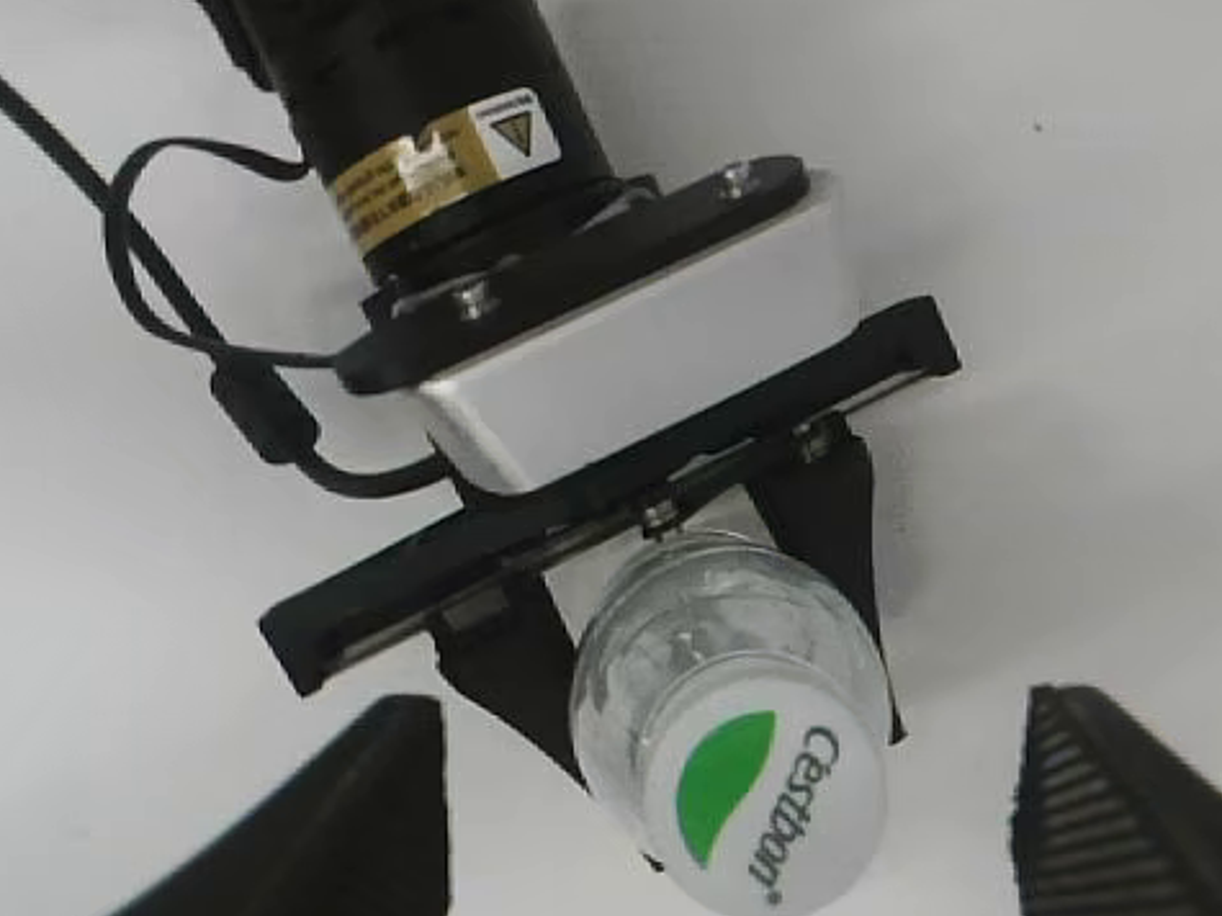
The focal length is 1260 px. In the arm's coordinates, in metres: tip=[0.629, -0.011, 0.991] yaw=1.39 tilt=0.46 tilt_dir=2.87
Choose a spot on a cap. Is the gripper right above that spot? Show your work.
Cap: at (770, 814)
Spot straight below the gripper: (727, 736)
Gap right in the picture ≈ 0.005 m
Gap up in the picture ≈ -0.009 m
Picture right, in the arm's axes = (cos(yaw), sin(yaw)) = (cos(1.39), sin(1.39)) = (0.180, 0.984)
Picture up, in the arm's axes = (-sin(yaw), cos(yaw)) = (-0.984, 0.180)
Move = gap right × picture right + gap up × picture up = 0.005 × (0.180, 0.984) + (-0.009) × (-0.984, 0.180) = (0.010, 0.003) m
Target = tip + move = (0.629, -0.011) + (0.010, 0.003) = (0.639, -0.008) m
Distance to move = √(0.010² + 0.003²) = 0.010 m
Lined up (within 0.02 m)? 0.010 < 0.02, so yes
